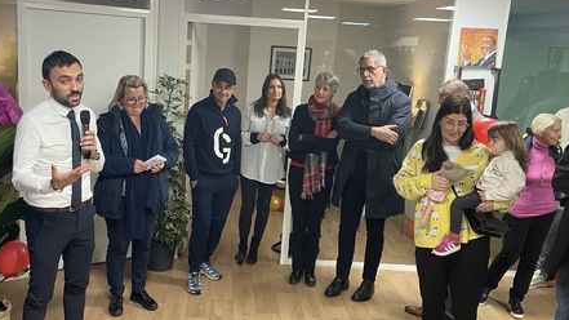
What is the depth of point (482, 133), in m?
3.373
